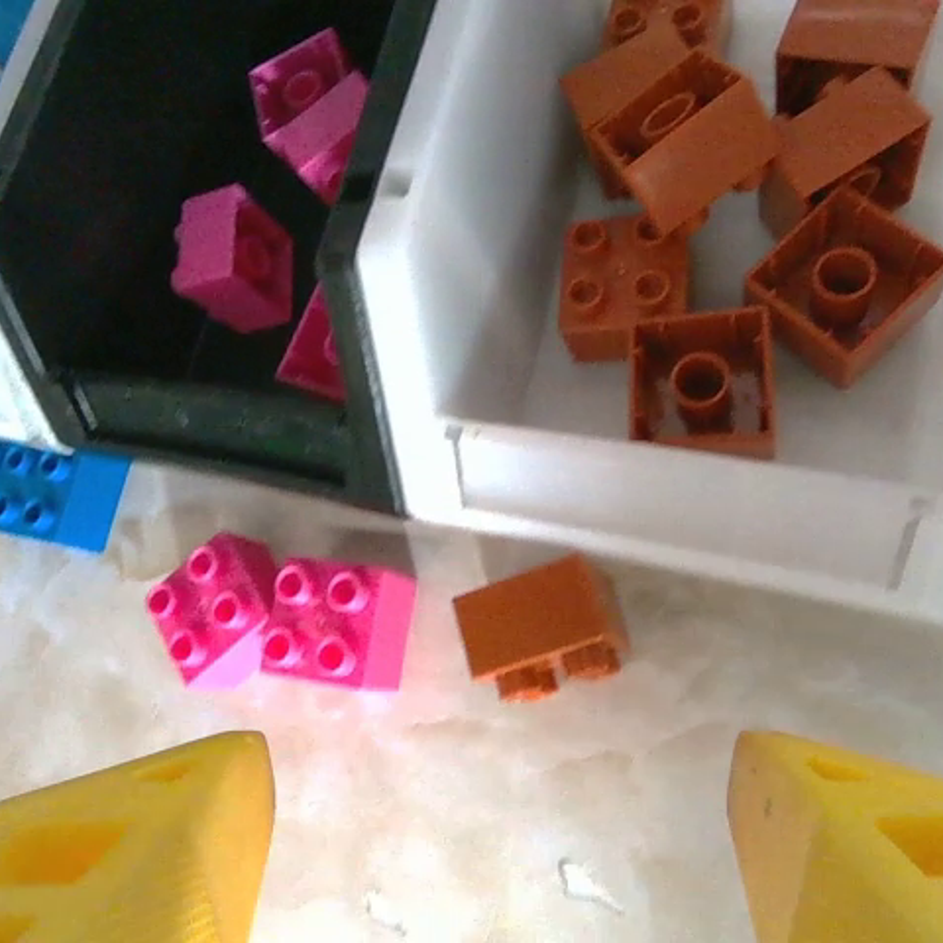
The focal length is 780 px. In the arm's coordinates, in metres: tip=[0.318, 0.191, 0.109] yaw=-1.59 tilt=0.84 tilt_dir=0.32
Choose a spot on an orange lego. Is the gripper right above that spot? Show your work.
Orange lego: at (551, 619)
Where the gripper would land: (648, 756)
Gap right in the picture ≈ -0.014 m
Gap up in the picture ≈ 0.029 m
Picture right, in the arm's axes = (cos(yaw), sin(yaw)) = (cos(-1.59), sin(-1.59)) = (-0.019, -1.000)
Picture up, in the arm's axes = (-sin(yaw), cos(yaw)) = (1.000, -0.019)
Move = gap right × picture right + gap up × picture up = -0.014 × (-0.019, -1.000) + 0.029 × (1.000, -0.019) = (0.029, 0.013) m
Target = tip + move = (0.318, 0.191) + (0.029, 0.013) = (0.347, 0.204) m
Distance to move = √(0.029² + 0.013²) = 0.032 m
Lined up (within 0.02 m)? 0.032 ≥ 0.02, so no
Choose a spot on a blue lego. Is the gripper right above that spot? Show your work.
Blue lego: at (22, 492)
Where the gripper would land: (648, 756)
Gap right in the picture ≈ -0.191 m
Gap up in the picture ≈ 0.080 m
Picture right, in the arm's axes = (cos(yaw), sin(yaw)) = (cos(-1.59), sin(-1.59)) = (-0.019, -1.000)
Picture up, in the arm's axes = (-sin(yaw), cos(yaw)) = (1.000, -0.019)
Move = gap right × picture right + gap up × picture up = -0.191 × (-0.019, -1.000) + 0.080 × (1.000, -0.019) = (0.084, 0.189) m
Target = tip + move = (0.318, 0.191) + (0.084, 0.189) = (0.402, 0.380) m
Distance to move = √(0.084² + 0.189²) = 0.207 m
Lined up (within 0.02 m)? 0.207 ≥ 0.02, so no
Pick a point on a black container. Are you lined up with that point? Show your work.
Black container: at (132, 118)
Where the gripper would land: (648, 756)
Gap right in the picture ≈ -0.127 m
Gap up in the picture ≈ 0.177 m
Picture right, in the arm's axes = (cos(yaw), sin(yaw)) = (cos(-1.59), sin(-1.59)) = (-0.019, -1.000)
Picture up, in the arm's axes = (-sin(yaw), cos(yaw)) = (1.000, -0.019)
Move = gap right × picture right + gap up × picture up = -0.127 × (-0.019, -1.000) + 0.177 × (1.000, -0.019) = (0.179, 0.124) m
Target = tip + move = (0.318, 0.191) + (0.179, 0.124) = (0.497, 0.315) m
Distance to move = √(0.179² + 0.124²) = 0.218 m
Lined up (within 0.02 m)? 0.218 ≥ 0.02, so no
